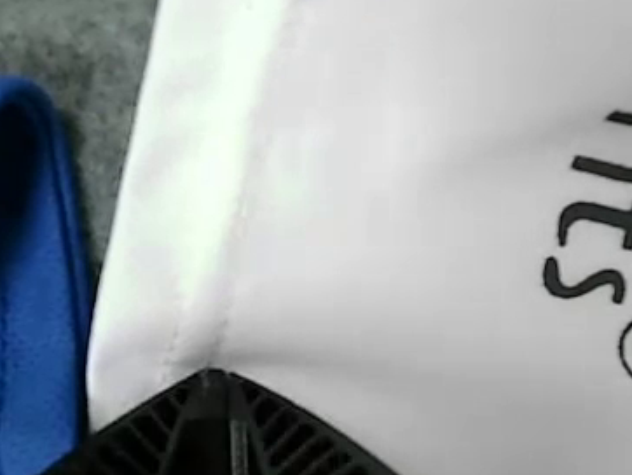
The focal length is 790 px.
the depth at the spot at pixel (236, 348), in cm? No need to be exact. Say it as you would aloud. Twelve centimetres.
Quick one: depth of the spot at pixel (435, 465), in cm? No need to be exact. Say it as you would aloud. Twelve centimetres.
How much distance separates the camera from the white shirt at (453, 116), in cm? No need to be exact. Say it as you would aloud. Twelve centimetres.
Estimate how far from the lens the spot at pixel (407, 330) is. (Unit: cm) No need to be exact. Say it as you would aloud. Twelve centimetres.
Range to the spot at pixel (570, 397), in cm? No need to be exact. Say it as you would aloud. Thirteen centimetres.
